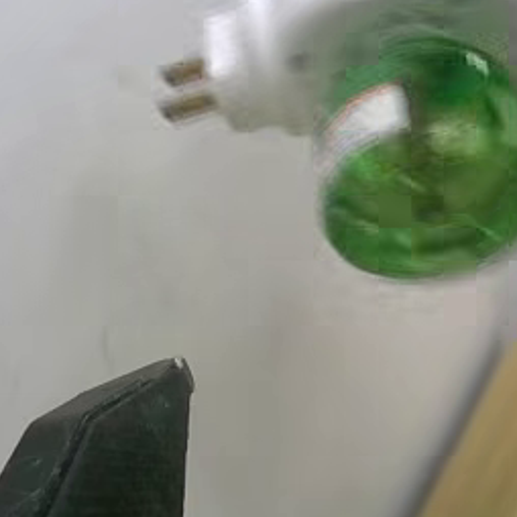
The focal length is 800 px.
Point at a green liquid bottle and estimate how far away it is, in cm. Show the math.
Location: (430, 176)
Edge pixels: (419, 39), (437, 275)
Size in pixels = sqrt((437 - 419)**2 + (275 - 39)**2) = 237 px
Real size ~ 4.7 cm
Distance = focal length * real size / size in pixels = 800 * 4.7 / 237 = 15.9 cm
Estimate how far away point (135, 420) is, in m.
0.088
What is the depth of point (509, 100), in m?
0.153
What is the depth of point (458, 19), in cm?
15.4
